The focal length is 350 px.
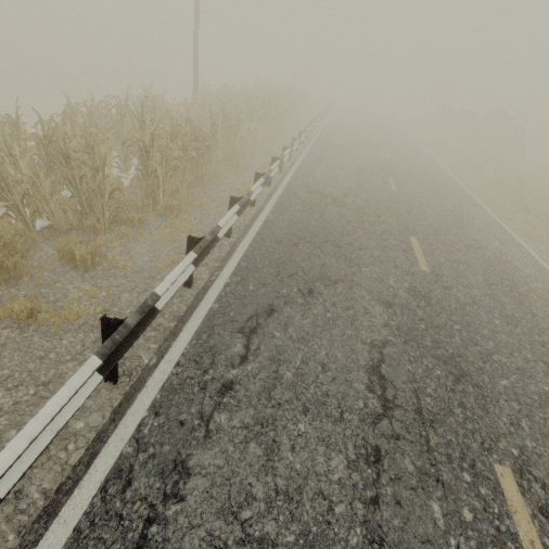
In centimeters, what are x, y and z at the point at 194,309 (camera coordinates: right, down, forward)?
(-113, 49, 492)

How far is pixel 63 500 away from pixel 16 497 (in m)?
0.40

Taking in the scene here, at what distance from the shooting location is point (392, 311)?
5.62 meters

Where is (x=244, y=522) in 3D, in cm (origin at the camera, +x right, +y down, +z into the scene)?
(-23, 192, 279)

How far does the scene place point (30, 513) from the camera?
271cm

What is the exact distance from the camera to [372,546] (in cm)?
281

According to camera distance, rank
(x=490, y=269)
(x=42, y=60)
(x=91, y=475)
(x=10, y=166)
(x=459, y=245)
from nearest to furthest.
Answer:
(x=91, y=475) < (x=10, y=166) < (x=490, y=269) < (x=459, y=245) < (x=42, y=60)

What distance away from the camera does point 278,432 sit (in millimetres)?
3488

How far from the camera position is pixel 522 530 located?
314 centimetres

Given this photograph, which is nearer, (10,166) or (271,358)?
(271,358)

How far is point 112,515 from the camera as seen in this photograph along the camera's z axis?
2.69 meters

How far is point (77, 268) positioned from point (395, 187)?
10.8 m

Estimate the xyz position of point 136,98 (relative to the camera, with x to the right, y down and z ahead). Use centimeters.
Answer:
(-566, -722, 1376)

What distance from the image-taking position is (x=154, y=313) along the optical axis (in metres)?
3.76

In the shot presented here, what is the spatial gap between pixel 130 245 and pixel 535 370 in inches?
264

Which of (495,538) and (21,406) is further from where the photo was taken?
(21,406)

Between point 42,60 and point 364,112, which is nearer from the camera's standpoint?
point 42,60

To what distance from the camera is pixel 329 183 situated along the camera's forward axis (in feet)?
37.5

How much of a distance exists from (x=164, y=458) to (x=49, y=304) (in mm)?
2835

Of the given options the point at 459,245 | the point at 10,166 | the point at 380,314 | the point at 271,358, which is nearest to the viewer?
the point at 271,358

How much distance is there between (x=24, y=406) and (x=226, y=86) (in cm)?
2083

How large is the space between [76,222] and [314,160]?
10239mm

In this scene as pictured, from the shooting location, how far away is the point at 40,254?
551cm
